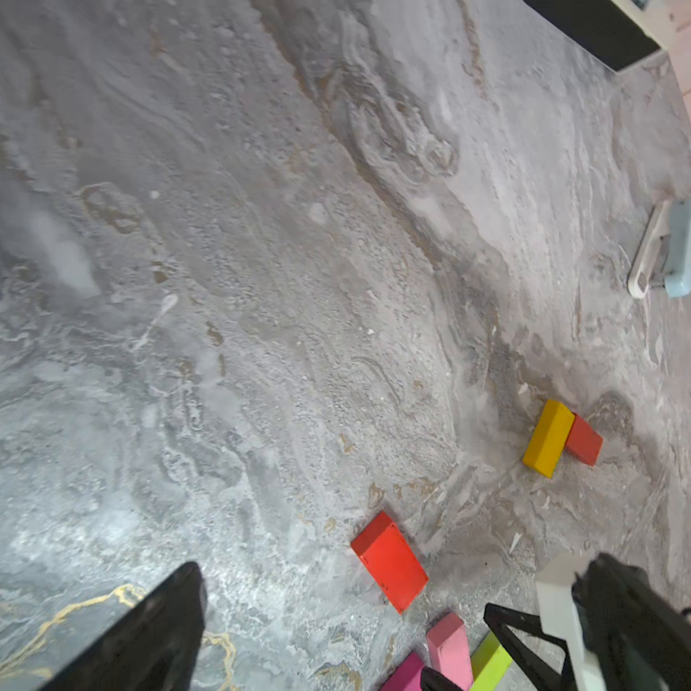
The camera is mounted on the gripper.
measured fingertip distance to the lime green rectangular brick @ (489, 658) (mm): 303
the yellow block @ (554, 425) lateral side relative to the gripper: right
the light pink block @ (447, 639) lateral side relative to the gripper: right
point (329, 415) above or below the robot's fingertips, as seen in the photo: above
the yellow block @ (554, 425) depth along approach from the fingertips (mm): 210
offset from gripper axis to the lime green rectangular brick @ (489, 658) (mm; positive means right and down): 77, 268
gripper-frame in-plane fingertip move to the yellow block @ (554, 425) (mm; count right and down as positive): 136, 115
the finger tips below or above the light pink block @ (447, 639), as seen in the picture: above
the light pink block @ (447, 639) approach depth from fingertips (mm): 105
